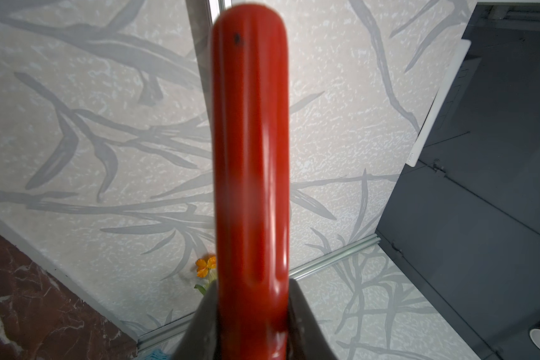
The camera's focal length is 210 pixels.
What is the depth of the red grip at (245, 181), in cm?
6.4
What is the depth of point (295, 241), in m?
0.72
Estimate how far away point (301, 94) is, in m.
0.43
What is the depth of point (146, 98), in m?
0.33
